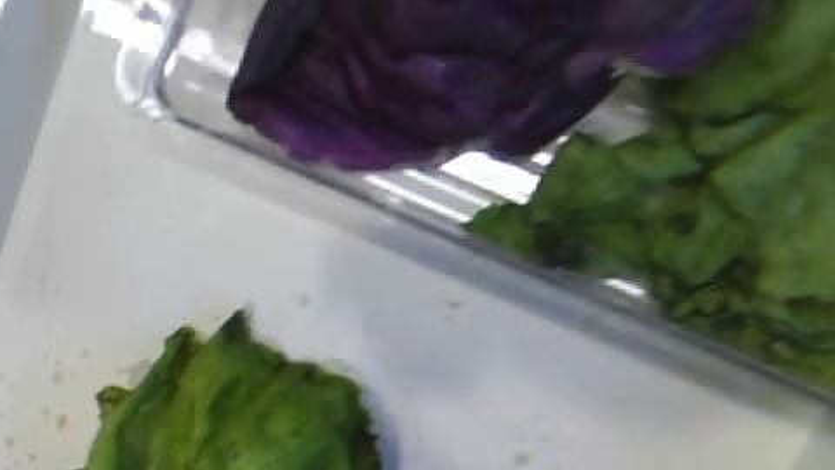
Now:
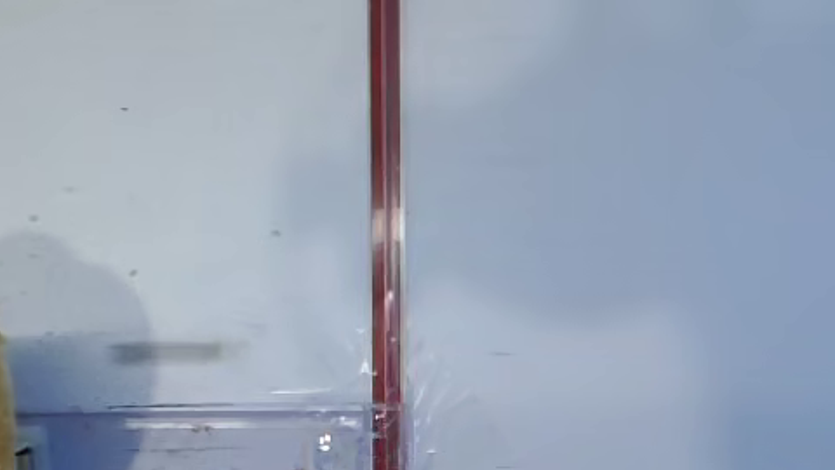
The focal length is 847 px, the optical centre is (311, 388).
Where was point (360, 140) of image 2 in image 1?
out of view
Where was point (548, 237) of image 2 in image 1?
out of view
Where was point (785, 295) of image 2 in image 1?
out of view
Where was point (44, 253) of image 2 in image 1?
out of view
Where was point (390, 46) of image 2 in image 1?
out of view
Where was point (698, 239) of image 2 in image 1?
out of view
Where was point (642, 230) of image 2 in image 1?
out of view
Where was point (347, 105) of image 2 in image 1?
out of view
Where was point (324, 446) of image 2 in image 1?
out of view
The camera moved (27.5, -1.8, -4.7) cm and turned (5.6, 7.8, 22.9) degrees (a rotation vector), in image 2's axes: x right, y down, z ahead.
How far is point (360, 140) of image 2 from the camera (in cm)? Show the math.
Same point in image 1: out of view, so can't triangulate
Estimated depth ≈ 28.7 cm
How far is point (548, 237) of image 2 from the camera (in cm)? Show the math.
Same point in image 1: out of view, so can't triangulate
Estimated depth ≈ 29.0 cm
